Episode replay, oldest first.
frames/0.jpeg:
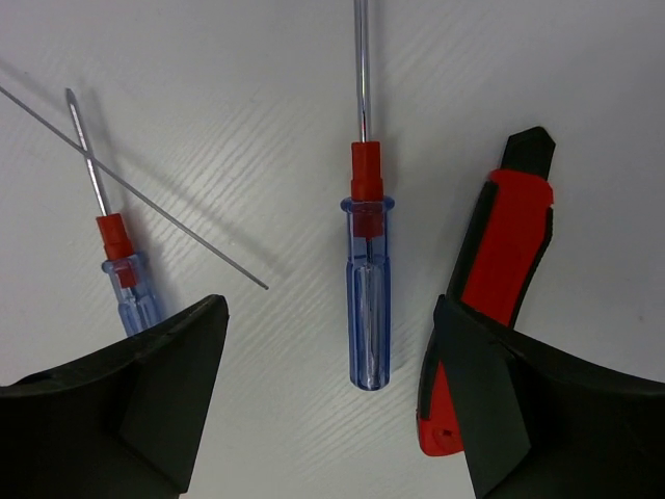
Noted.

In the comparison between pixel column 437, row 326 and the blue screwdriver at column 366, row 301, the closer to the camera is pixel column 437, row 326.
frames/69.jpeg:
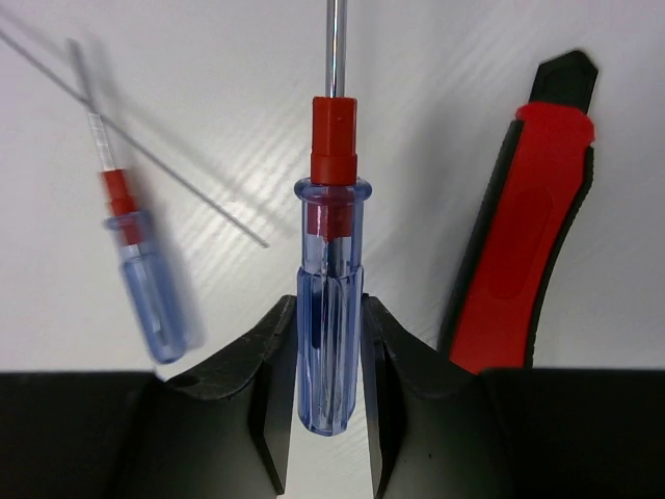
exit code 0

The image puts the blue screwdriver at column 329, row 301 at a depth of 0.128m.
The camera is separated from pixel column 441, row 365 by 0.082m.
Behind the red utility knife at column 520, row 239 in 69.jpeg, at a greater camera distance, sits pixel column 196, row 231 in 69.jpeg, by 0.056m.
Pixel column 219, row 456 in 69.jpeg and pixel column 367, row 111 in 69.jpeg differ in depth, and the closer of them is pixel column 219, row 456 in 69.jpeg.
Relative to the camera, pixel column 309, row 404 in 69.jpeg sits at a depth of 0.141m.
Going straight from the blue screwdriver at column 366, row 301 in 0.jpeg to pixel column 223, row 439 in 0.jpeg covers 0.130m.
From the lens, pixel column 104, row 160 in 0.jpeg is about 0.203m away.
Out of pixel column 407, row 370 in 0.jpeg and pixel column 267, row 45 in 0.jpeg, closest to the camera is pixel column 267, row 45 in 0.jpeg.
